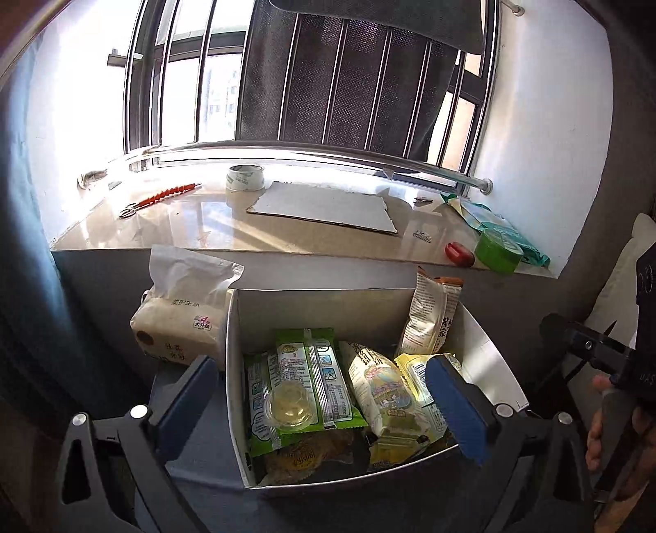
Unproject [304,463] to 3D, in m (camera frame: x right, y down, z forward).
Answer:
(-0.019, 0.182, 0.209)

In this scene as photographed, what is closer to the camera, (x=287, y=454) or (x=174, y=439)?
(x=174, y=439)

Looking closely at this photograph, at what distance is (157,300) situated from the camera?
0.922 feet

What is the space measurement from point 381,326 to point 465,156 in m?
0.806

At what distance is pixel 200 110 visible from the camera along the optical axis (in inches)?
20.87

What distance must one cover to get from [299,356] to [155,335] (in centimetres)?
18.5

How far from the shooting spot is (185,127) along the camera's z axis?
0.553 meters

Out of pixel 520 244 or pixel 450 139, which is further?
pixel 450 139

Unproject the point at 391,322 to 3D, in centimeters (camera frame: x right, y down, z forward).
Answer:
(9.4, 5.2, 33.6)

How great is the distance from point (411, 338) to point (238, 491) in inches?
10.96

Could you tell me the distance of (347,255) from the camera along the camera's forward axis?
14.41 inches

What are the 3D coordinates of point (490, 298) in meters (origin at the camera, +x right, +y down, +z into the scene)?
(0.361, 0.030, 0.457)

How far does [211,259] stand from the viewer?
30.8cm

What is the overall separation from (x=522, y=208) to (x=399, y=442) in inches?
31.51

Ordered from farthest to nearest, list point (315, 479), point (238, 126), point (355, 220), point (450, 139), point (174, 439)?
1. point (450, 139)
2. point (238, 126)
3. point (355, 220)
4. point (315, 479)
5. point (174, 439)

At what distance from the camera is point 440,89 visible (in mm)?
538

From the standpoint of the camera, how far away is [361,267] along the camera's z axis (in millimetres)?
360

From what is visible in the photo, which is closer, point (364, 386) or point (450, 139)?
point (364, 386)

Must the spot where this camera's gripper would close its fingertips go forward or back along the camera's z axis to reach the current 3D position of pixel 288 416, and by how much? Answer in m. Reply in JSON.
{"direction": "forward", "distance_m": 0.090}

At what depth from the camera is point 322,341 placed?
0.302 meters

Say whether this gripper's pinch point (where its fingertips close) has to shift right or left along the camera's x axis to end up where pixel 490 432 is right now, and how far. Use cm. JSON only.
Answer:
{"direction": "right", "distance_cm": 5.3}

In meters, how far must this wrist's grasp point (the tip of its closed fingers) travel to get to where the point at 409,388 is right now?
0.159

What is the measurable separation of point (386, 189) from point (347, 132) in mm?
205

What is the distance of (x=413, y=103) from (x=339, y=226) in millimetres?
515

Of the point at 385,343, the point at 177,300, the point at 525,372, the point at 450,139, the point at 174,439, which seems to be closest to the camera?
the point at 174,439

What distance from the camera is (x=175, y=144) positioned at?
574 millimetres

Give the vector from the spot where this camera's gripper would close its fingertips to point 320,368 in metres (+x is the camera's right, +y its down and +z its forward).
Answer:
(-0.003, 0.058, 0.136)
